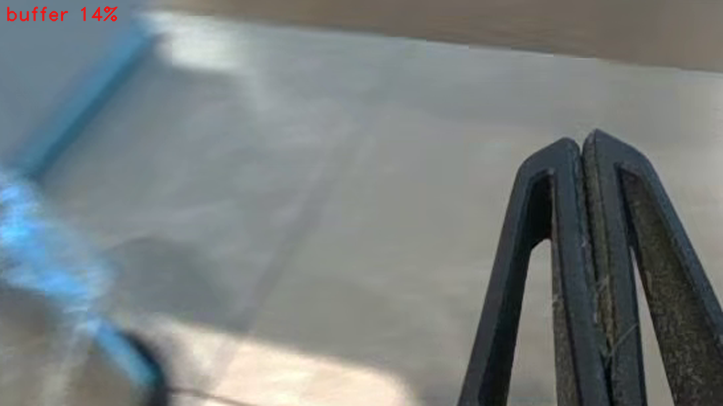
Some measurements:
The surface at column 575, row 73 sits 1.088 m from the camera.
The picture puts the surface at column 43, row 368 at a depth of 0.723 m.
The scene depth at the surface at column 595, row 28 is 1.137 m.
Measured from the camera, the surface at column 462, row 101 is 1.106 m away.
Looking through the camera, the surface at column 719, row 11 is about 1.100 m away.
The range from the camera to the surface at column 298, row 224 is 1.037 m.
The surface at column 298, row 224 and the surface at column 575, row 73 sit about 0.403 m from each other.
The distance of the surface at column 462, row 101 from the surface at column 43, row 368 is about 0.599 m.
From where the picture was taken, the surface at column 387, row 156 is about 1.074 m away.
